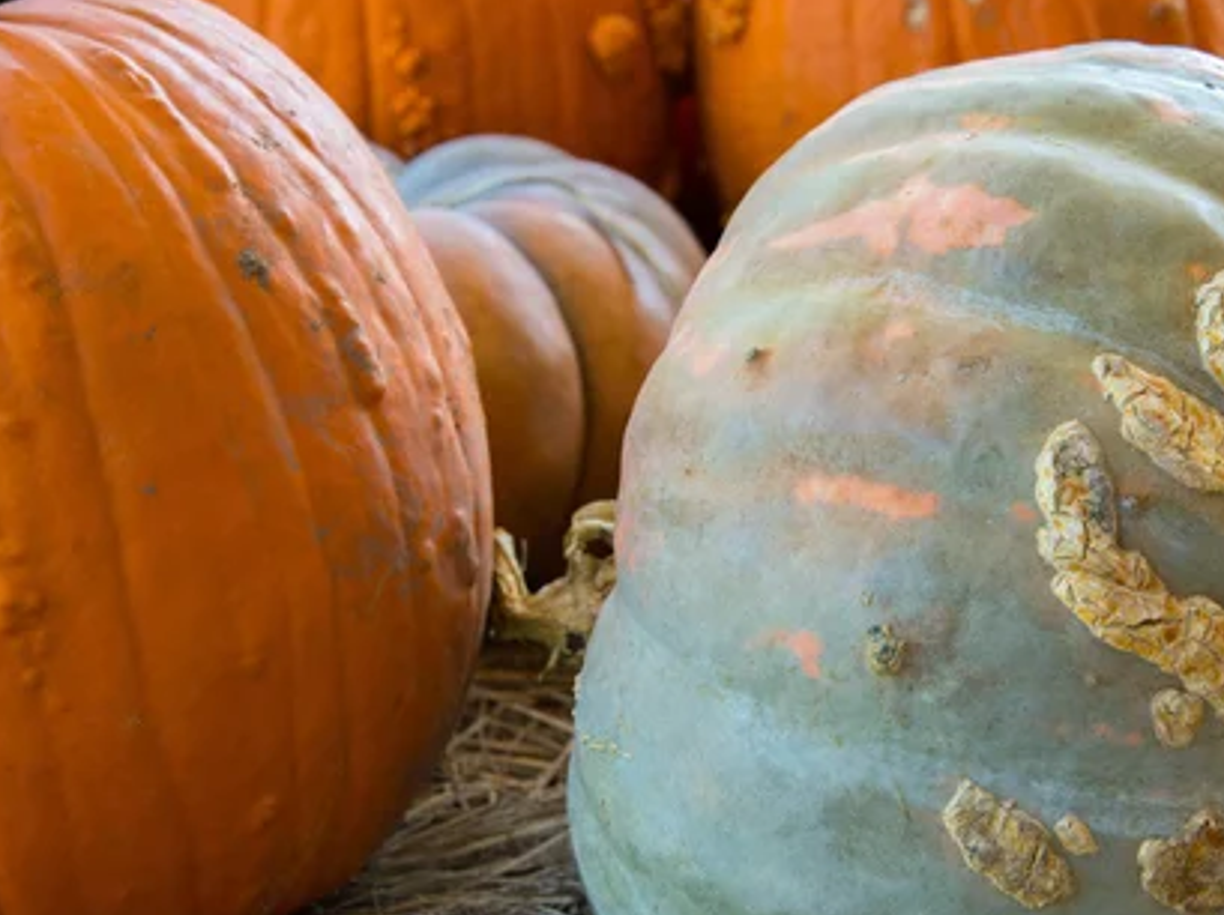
Give me the range from the camera to the pumpkin stem at pixel (x=567, y=590).
A. 0.485 m B. 0.841 m
B
Guess how far pixel (x=22, y=713) is from the lens.
A. 0.764 m B. 1.404 m
A
Give me the depth of pixel (x=950, y=763).
A. 2.478 m B. 1.335 m C. 0.388 m D. 0.720 m
D
